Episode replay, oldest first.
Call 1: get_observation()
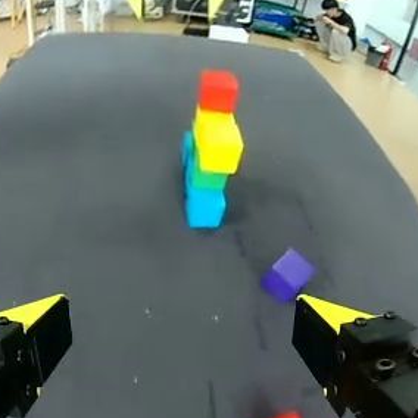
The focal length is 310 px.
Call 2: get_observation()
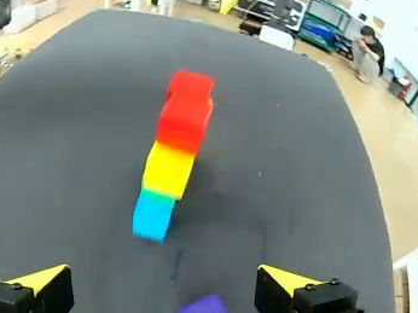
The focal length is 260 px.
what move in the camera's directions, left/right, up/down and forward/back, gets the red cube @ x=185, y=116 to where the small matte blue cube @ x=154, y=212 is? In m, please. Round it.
0.02 to the left, 0.07 down and 0.05 forward
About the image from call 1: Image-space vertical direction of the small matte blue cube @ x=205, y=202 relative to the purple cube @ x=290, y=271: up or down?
up
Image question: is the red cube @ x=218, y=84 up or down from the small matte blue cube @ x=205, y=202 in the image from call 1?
up
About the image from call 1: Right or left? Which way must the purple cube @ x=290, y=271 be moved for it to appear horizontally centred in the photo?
left
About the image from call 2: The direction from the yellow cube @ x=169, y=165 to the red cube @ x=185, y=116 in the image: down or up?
up
